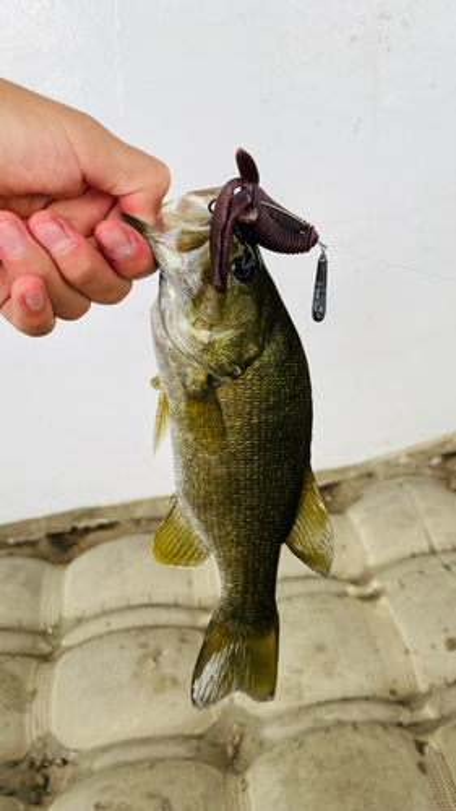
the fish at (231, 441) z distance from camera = 32.2 centimetres
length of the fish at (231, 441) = 20.0 centimetres
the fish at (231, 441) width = 5.9 centimetres
